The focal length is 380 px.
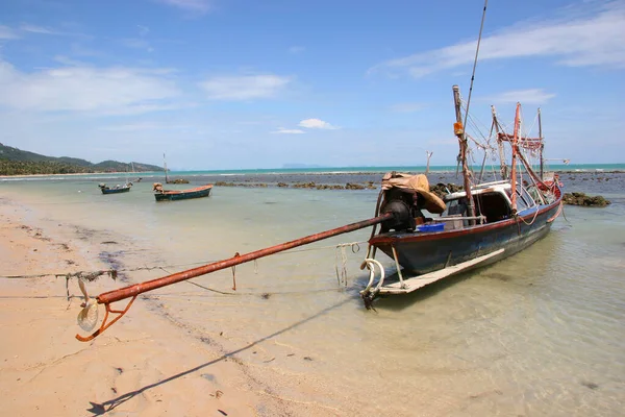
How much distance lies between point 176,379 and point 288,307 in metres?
3.08

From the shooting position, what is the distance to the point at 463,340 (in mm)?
6184

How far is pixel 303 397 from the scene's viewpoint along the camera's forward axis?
15.0 feet

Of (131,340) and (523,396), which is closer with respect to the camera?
(523,396)

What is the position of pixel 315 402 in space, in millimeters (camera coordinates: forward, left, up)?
(4477, -31, -2298)

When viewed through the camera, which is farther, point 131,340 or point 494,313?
point 494,313

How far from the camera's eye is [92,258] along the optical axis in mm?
11273

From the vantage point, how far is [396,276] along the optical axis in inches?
363

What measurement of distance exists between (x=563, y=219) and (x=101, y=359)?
68.7ft

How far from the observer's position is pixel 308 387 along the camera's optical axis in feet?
15.7

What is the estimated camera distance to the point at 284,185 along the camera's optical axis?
2120 inches

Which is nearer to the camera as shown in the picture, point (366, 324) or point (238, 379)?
point (238, 379)

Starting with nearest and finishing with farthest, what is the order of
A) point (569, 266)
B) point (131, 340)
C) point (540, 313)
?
1. point (131, 340)
2. point (540, 313)
3. point (569, 266)

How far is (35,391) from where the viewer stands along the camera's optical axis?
4.31 m

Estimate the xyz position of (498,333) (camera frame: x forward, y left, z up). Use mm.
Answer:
(6496, -3191, -2136)

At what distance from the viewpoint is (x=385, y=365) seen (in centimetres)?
539

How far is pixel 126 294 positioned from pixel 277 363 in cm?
243

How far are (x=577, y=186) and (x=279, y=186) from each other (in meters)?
35.5

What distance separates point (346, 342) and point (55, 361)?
13.3ft

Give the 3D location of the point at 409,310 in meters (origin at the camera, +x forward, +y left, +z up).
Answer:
(7.38, -1.90, -1.98)

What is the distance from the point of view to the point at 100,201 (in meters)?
32.2

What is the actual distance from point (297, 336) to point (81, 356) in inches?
122

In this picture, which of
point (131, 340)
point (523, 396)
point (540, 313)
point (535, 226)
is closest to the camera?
point (523, 396)
